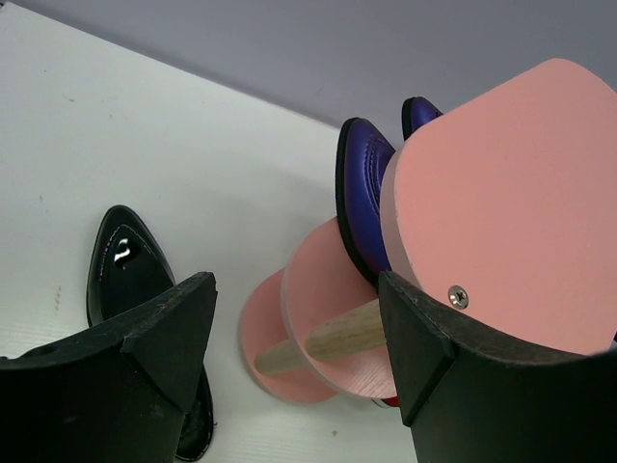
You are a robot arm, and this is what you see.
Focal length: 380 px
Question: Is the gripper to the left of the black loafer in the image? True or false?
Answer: False.

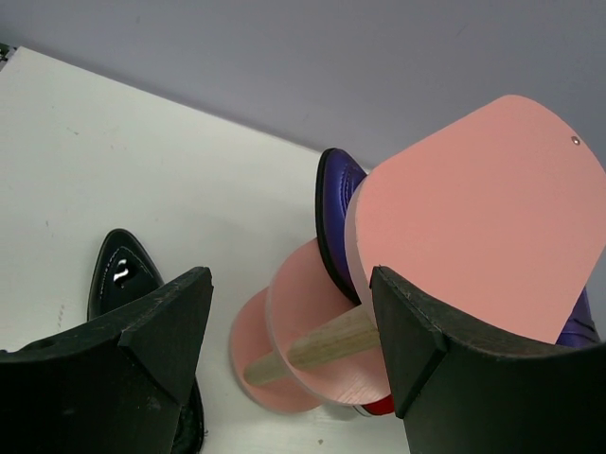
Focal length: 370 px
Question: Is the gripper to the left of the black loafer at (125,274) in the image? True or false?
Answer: False.

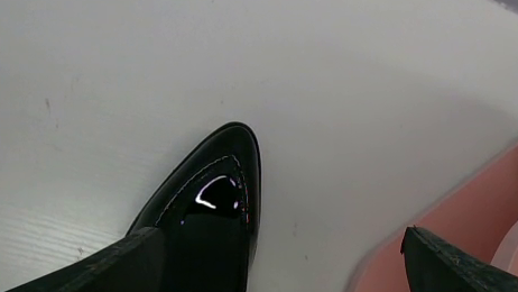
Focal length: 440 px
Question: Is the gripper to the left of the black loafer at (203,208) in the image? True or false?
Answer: False.

